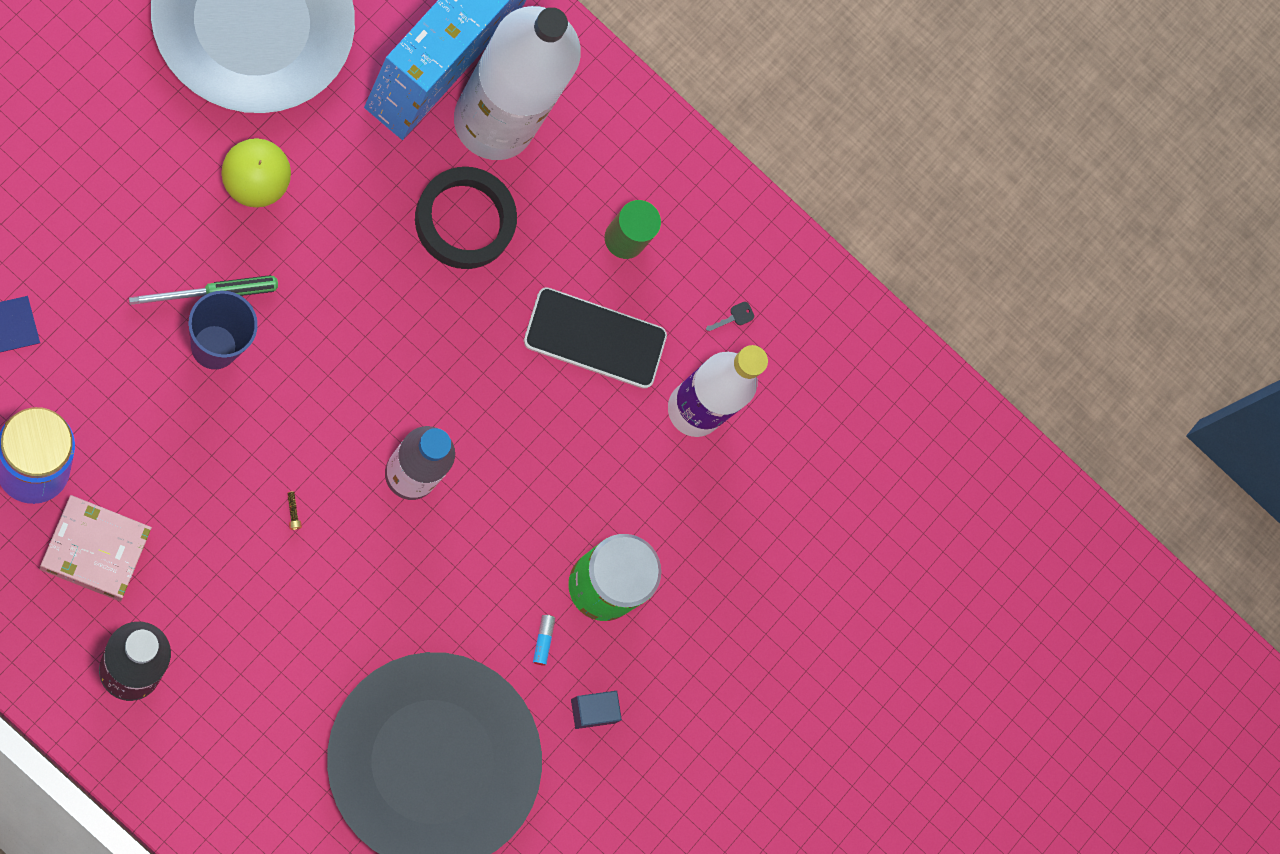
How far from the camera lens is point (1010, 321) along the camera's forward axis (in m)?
3.952

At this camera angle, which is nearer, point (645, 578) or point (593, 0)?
point (645, 578)

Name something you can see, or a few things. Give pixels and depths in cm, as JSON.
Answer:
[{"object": "block", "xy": [596, 709], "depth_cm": 293.6}, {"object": "jar", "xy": [35, 455], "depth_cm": 275.3}]

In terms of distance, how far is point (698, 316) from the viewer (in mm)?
3082

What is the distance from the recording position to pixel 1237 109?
409.6cm

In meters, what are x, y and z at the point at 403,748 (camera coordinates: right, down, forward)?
(-0.237, 0.322, 2.914)

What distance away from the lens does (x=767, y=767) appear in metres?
3.000

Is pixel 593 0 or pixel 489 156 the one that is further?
pixel 593 0

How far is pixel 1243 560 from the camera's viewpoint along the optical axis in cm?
395.9

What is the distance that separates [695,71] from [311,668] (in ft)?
4.277

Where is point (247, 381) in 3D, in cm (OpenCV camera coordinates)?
(-39.9, -4.6, 295.8)

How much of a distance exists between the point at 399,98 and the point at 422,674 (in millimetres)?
584

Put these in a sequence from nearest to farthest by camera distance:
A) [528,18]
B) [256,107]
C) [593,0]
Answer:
[528,18], [256,107], [593,0]

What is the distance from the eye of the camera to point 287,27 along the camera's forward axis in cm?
303.9

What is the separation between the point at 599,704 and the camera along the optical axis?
2.938m

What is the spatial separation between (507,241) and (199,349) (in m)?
0.357

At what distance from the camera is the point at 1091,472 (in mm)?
3934

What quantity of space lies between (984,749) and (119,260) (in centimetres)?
103.1
